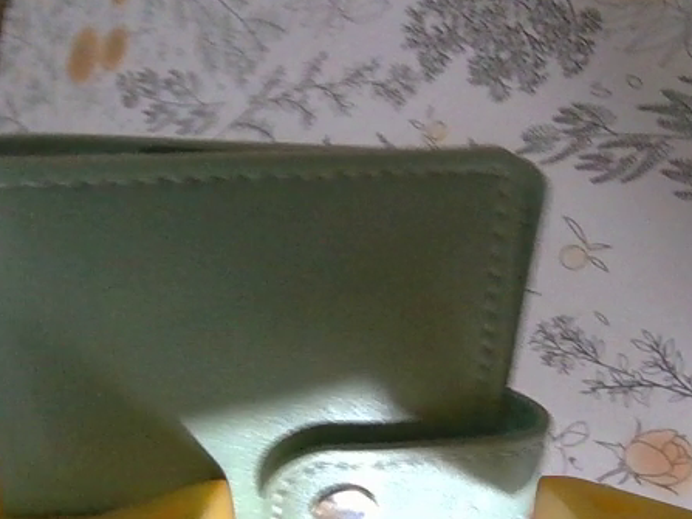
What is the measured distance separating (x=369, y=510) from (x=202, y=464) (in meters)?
0.025

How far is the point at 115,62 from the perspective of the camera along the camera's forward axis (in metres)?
0.391

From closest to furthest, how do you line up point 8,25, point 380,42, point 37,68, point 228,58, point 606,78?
1. point 606,78
2. point 380,42
3. point 228,58
4. point 37,68
5. point 8,25

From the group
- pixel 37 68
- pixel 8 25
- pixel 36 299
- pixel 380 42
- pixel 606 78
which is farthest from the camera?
pixel 8 25

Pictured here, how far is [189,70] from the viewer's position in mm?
339

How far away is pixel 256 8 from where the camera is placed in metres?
0.308

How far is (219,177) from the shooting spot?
0.240 ft

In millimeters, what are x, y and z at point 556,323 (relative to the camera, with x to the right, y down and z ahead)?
(69, 21, 193)

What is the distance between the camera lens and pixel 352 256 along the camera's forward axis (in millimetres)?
77

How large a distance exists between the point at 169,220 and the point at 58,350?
2.3 centimetres

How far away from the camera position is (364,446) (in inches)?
3.34

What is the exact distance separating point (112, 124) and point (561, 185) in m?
0.291

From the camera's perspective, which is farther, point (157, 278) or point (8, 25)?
point (8, 25)

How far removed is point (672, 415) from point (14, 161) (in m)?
0.173

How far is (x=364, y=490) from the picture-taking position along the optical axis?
0.086 m

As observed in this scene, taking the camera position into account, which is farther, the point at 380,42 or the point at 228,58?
the point at 228,58

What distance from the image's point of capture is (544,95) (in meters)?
0.205

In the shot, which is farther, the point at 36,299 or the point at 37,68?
the point at 37,68

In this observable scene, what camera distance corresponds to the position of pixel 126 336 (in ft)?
0.259

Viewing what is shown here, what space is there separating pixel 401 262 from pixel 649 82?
14.7 centimetres

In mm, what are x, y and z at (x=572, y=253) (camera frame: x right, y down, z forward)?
(73, -2, 193)

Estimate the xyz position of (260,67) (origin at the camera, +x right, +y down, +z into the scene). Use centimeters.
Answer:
(-4.1, -9.4, 30.1)
